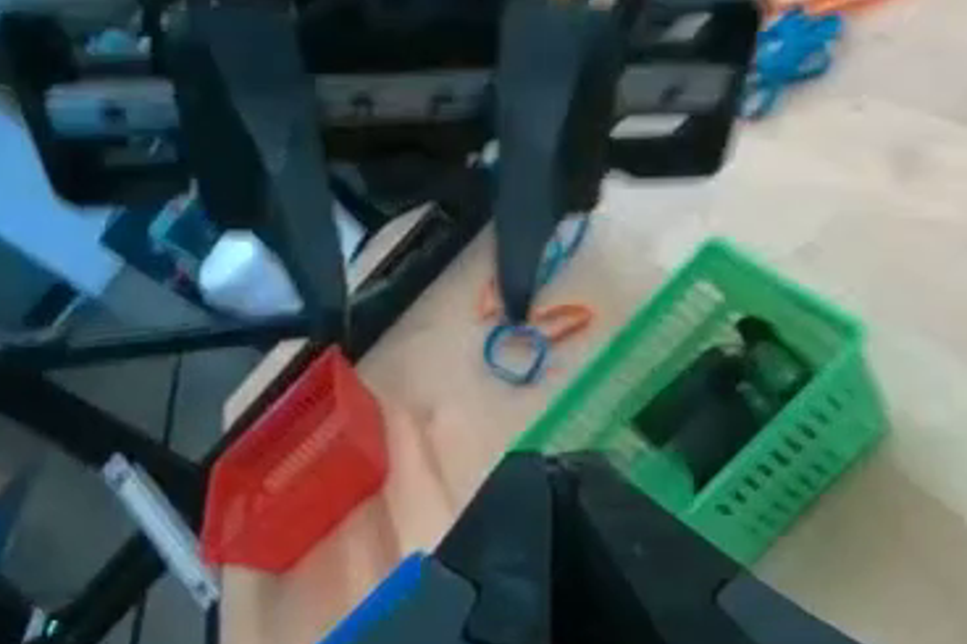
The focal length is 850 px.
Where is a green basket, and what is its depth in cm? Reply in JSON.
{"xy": [826, 429], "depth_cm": 31.3}
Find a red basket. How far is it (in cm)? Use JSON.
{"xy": [264, 519], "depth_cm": 58.1}
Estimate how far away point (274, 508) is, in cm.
57.8
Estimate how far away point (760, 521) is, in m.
0.327
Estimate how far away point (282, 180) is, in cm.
17.0
